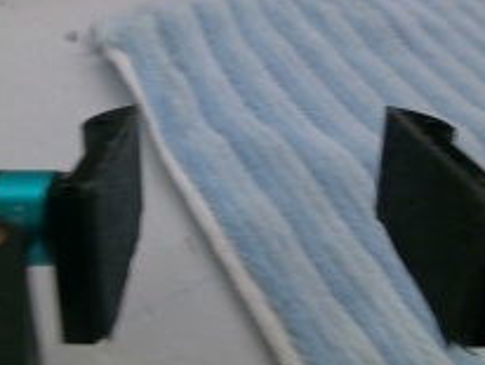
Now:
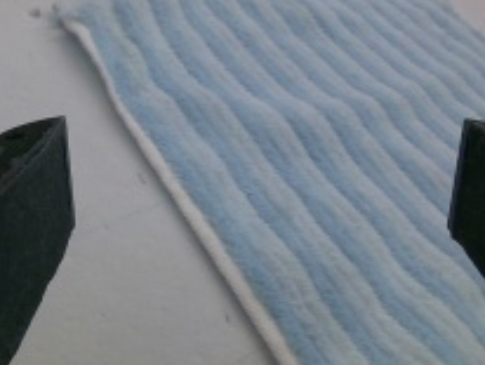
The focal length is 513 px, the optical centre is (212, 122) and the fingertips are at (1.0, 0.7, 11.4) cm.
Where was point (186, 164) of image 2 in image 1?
[244, 226]
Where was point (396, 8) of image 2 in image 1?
out of view
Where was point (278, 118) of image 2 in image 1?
[352, 162]
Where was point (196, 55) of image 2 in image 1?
[254, 81]
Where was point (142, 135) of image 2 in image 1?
[191, 190]
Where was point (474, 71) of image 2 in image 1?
out of view
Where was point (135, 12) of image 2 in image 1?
[182, 33]
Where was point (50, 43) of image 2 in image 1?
[87, 74]
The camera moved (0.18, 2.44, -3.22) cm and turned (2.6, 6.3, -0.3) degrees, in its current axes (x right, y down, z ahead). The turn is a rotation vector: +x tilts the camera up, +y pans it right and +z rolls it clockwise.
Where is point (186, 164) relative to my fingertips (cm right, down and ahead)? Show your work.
Match in image 1: (244, 226)
Lens distortion: small
Without the rotation = (244, 226) rotated by (-2.6, -6.3, 0.3) degrees = (187, 250)
Shift in y = 250 - 164 = 86 px
Pixels from centre = 250 - 122 = 128 px
Depth = (focal length * move down - pixels from centre * move ahead) / shift = (513 * 2.44 - 128 * (-3.22)) / 86 = (1251.72 - (-412.16)) / 86 = 1663.88 / 86 = 19.3 cm
Right of the camera = (x - centre x) * depth / focal length = (186 - 212) * 19.3 / 513 = -1.0 cm
Down from the camera = (y - centre y) * depth / focal length = (164 - 122) * 19.3 / 513 = 1.6 cm
From the fingertips = (right, down, depth) - fingertips = (-1.0, 1.6, 19.3) - (1.0, 0.7, 11.4) = (-2.0, 0.9, 7.9) cm
Would closing now pinch that exact spot? no
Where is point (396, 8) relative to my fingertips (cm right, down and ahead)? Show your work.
Match in image 1: out of view, so can't triangulate
Estimated depth ~ 33.7 cm
Right of the camera ~ 12.2 cm
Down from the camera ~ -7.6 cm
From the fingertips = (right, down, depth) - fingertips = (12.2, -7.6, 33.7) - (1.0, 0.7, 11.4) = (11.2, -8.3, 22.3) cm
Would closing now pinch that exact spot? no
